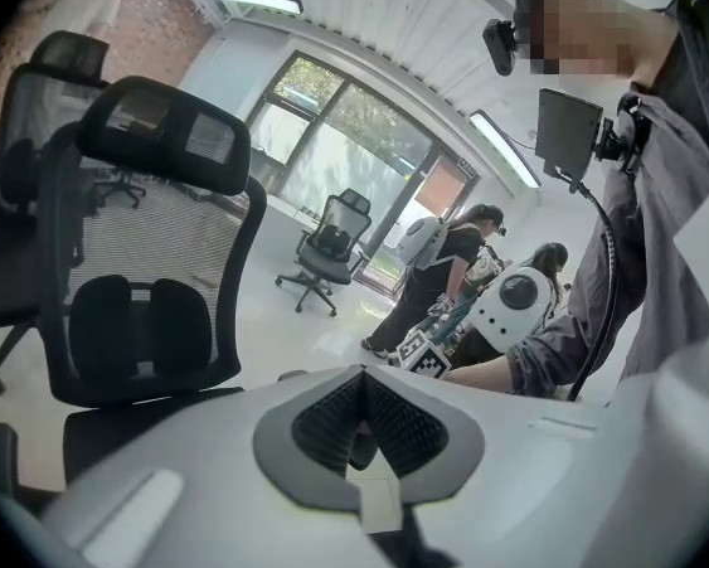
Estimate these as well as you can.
* **measured depth of the spot at 301,146:** 2.29m
* **estimated depth of the spot at 494,154:** 2.03m
* **closest between the spot at 466,139 and the spot at 500,195:** the spot at 466,139
* **the spot at 262,179 range from camera:** 2.44m
* **the spot at 256,142 depth value:** 2.21m
* **viewer distance to the spot at 262,175:** 2.41m
* **the spot at 301,146 to the spot at 500,195 dist:** 3.21m
